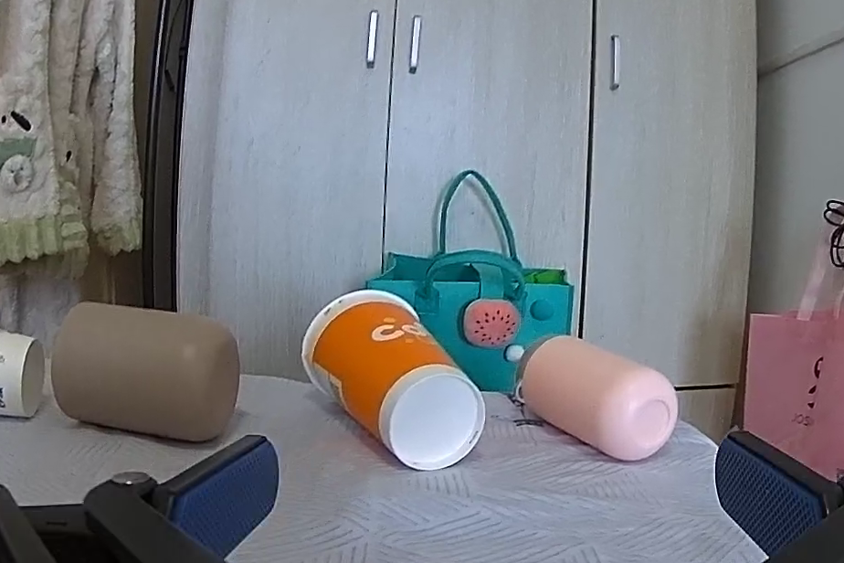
Q: Suppose scene points in front of the lens get negative z values. Which object's z is the maximum of the two, the orange cup at x=372, y=356 or the teal handbag?
1. the orange cup
2. the teal handbag
A: 1
Q: If y counts upward from the bottom of the image, does min(y of the teal handbag, y of the pink cup at x=600, y=398) equal the y of the teal handbag?
1. no
2. yes
A: 1
Q: Cutting a taut straight cable from the camera to each object, which object, the teal handbag or the pink cup at x=600, y=398, gets the longer cable?
1. the teal handbag
2. the pink cup
A: 1
